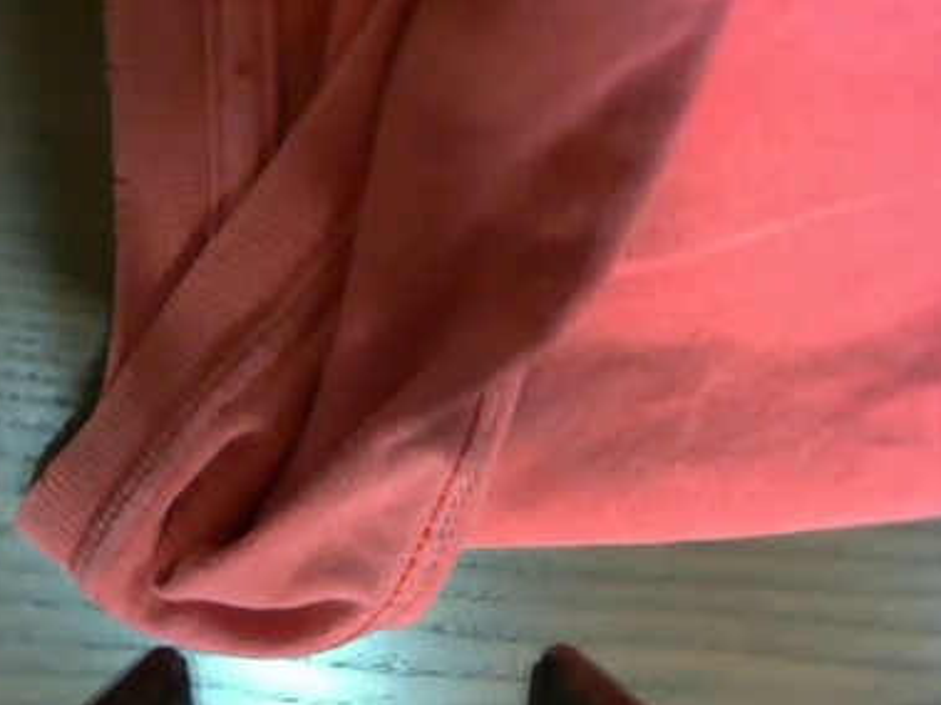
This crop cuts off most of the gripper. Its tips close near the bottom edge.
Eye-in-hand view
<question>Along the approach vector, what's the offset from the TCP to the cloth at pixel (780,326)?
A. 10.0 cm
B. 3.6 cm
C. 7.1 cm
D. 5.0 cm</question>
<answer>C</answer>
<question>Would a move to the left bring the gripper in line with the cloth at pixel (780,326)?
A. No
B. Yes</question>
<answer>A</answer>
